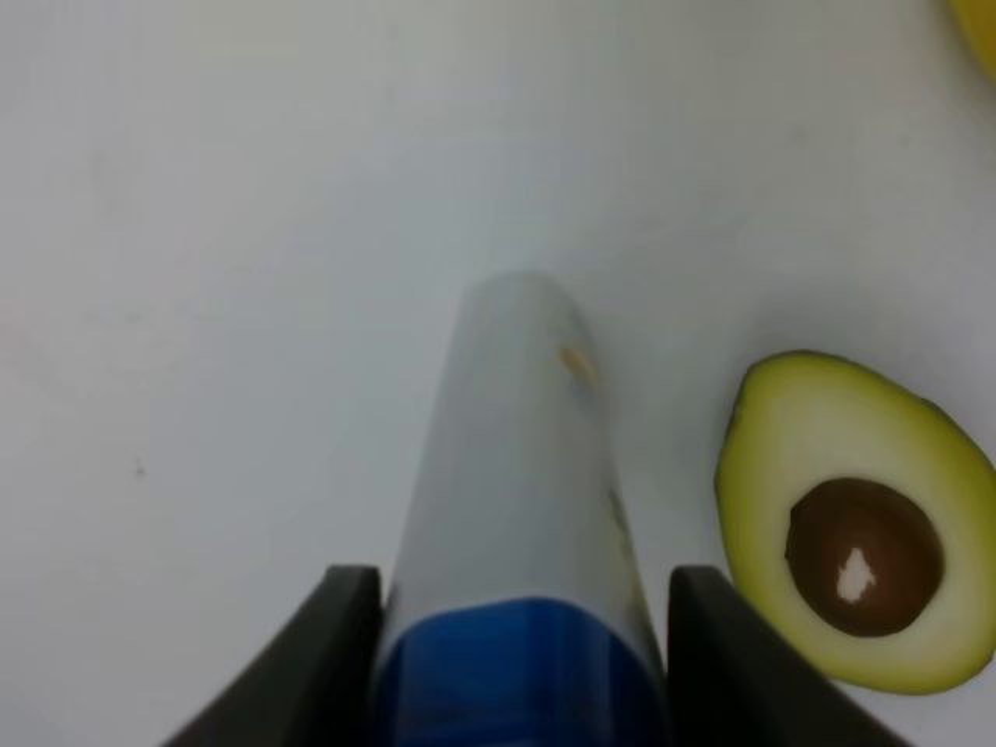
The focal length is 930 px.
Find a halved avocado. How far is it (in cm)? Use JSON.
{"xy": [847, 523], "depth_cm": 21.6}
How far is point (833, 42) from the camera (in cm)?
22.9
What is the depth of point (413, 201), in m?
0.236
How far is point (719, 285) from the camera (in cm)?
24.8
